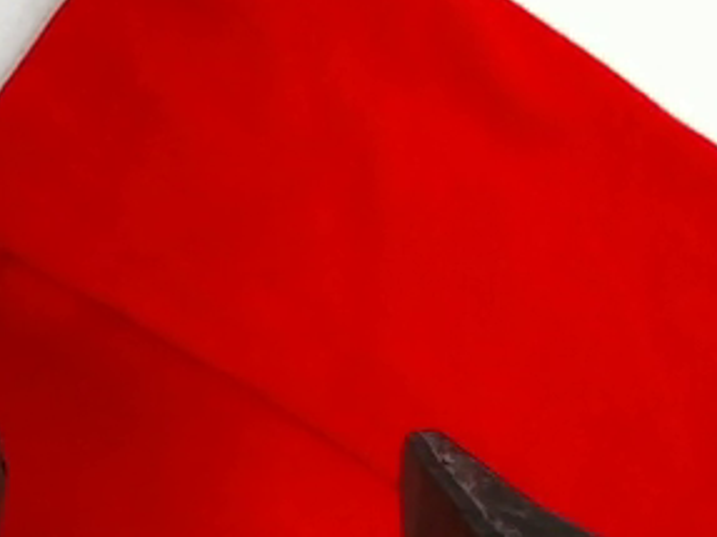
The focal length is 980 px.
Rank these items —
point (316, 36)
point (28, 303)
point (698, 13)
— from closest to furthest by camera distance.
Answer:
point (28, 303), point (316, 36), point (698, 13)

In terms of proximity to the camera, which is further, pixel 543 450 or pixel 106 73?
pixel 543 450

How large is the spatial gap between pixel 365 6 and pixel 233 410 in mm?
106

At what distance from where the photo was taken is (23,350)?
22.3cm

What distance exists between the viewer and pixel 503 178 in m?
0.26

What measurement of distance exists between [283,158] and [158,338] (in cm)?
5.4

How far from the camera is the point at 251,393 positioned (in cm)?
23.8

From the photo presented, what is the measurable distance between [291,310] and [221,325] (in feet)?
0.06

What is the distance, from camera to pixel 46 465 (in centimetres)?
22.2

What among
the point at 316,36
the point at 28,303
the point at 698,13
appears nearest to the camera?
the point at 28,303

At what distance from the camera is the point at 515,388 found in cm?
25.8

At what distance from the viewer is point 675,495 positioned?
268mm

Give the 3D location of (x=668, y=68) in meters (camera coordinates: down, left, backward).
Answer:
(-0.053, -0.082, -0.281)

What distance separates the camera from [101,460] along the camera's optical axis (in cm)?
22.6

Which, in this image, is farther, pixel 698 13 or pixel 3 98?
pixel 698 13

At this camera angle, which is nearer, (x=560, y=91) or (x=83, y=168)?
(x=83, y=168)

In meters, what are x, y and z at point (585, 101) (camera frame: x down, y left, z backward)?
(-0.043, -0.058, -0.270)

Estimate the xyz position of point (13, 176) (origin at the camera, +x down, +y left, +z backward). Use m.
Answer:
(-0.022, 0.081, -0.224)

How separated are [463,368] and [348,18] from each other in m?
0.09

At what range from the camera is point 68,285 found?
227 millimetres

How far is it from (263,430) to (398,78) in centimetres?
9.5

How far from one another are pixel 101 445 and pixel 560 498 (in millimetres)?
119

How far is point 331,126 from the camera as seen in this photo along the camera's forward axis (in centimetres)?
24.8
